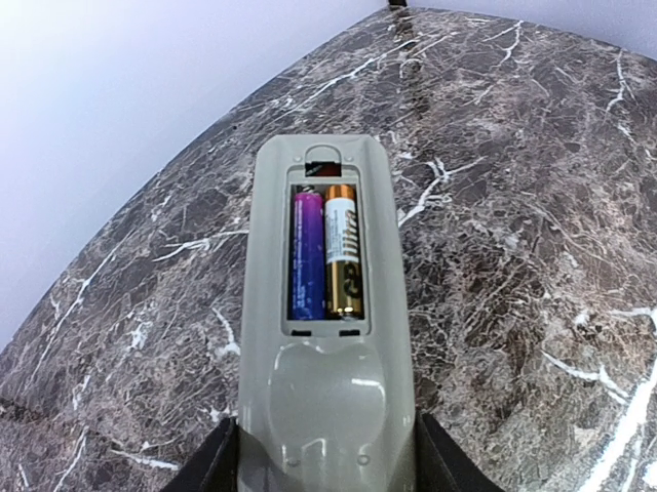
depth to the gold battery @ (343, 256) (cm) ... 10.2
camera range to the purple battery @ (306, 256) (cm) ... 10.2
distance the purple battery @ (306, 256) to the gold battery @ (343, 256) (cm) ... 1.1
